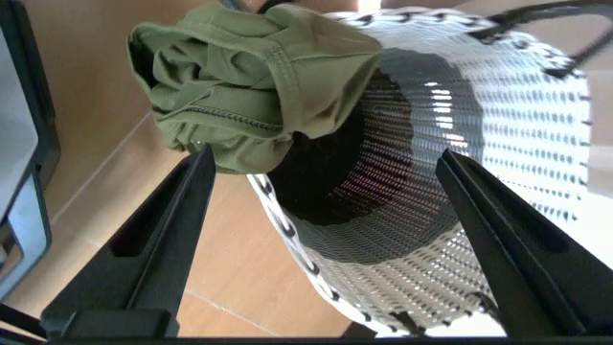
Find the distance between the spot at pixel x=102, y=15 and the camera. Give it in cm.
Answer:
50.4 cm
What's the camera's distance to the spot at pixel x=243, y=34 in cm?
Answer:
19.1 cm
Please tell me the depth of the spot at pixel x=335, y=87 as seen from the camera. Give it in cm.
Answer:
21.3 cm
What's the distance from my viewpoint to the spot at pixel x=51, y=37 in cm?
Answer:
48.1 cm
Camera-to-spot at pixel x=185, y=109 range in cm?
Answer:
20.4 cm
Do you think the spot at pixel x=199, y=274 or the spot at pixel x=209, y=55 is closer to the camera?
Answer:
the spot at pixel x=209, y=55
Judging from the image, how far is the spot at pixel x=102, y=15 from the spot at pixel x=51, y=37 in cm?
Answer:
8.3 cm
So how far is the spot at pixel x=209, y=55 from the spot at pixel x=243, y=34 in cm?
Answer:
2.6 cm
